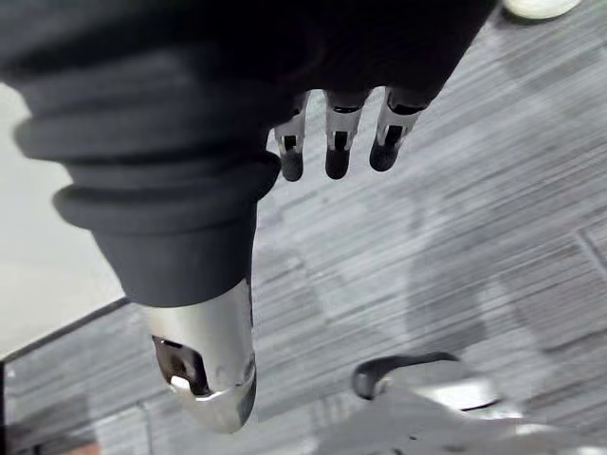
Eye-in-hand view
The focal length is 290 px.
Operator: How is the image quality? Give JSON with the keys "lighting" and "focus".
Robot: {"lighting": "bright, with soft reflections on the floor", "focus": "soft, with some parts blurry"}
Operator: what is distance of the surface at (191,314) to the camera
A rough figure will do. Spell it out.
Robot: Three inches
Operator: Estimate depth: the floor at (474,236). A rough figure will do. Spell it out.
Robot: Twenty-one inches
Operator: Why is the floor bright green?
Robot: It isn't green; it's grey.
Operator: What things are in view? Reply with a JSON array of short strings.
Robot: ["robot hand with black covering and metallic fingertips", "grey wood-look floor", "white surface at the left", "blurry white and black object at the bottom", "round whitish object at the top right"]
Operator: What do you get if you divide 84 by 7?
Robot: Dividing 84 by 7 gives 12.
